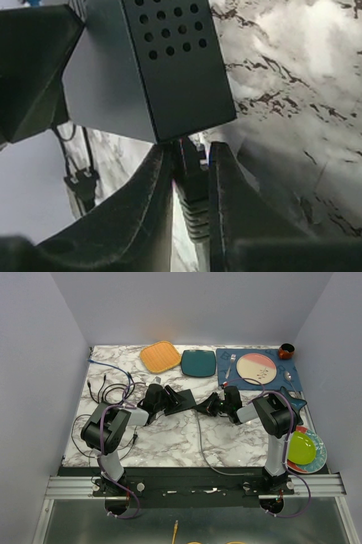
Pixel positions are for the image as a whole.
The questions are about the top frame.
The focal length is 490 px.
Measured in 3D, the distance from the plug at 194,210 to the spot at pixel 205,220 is 4 mm.
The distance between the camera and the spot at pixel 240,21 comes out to 121 mm.
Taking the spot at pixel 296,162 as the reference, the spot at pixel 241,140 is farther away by 25 mm.
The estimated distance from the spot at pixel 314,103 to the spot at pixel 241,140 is 42 mm.
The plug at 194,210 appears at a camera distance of 139 mm.
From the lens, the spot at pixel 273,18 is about 107 mm away.
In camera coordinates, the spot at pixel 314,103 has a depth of 103 mm.
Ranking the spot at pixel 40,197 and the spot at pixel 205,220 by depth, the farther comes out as the spot at pixel 40,197.
